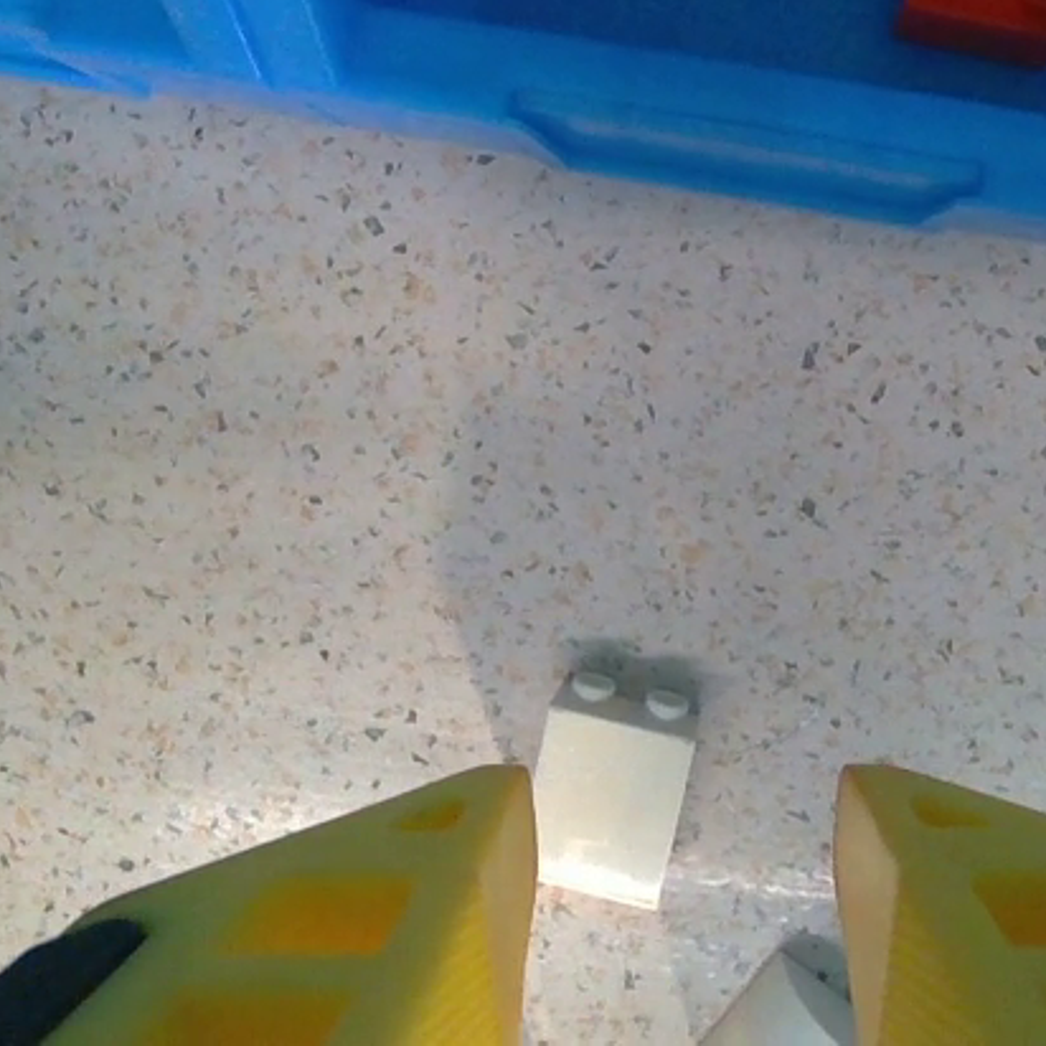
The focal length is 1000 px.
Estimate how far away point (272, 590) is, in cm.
22.4
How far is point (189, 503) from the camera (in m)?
0.224
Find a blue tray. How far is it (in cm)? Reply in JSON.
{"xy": [646, 3], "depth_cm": 20.4}
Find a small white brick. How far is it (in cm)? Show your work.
Position in the image: (618, 755)
Opposite edges: (584, 891), (629, 698)
Apparent size = sqrt((629 - 584)^2 + (891 - 698)^2) = 198 px
Physical size ≈ 4.1 cm
Distance from the camera = focal length * physical size / apparent size = 1000 * 4.1 / 198 = 20.7 cm
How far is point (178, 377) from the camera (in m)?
0.222
